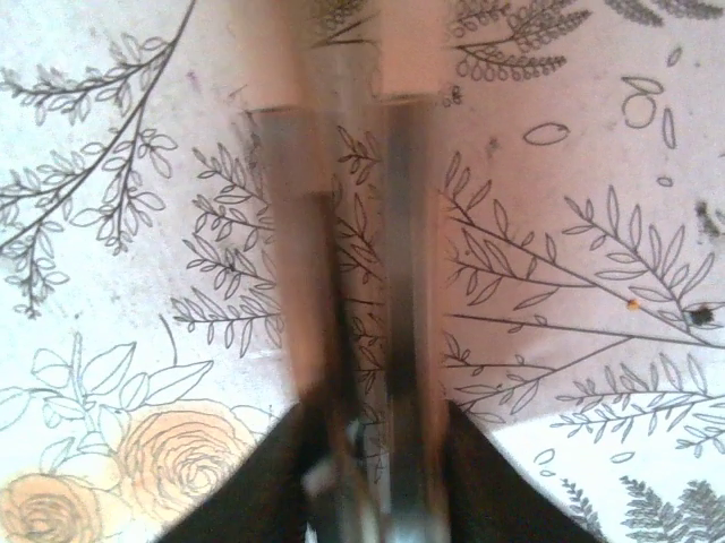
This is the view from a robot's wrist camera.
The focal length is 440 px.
The image puts the spot at column 677, row 417 at a depth of 3.6 inches.
The depth at the spot at column 568, row 334 is 3.5 inches.
The estimated depth of the spot at column 576, row 442 from the camera is 3.8 inches.
Along the camera's viewing axis, the spot at column 491, row 192 is 3.3 inches out.
From the lens, the spot at column 532, row 187 is about 3.2 inches away.
The z-distance from the camera to the spot at column 110, row 234 is 3.5 inches.
The depth of the spot at column 646, row 363 is 3.5 inches.
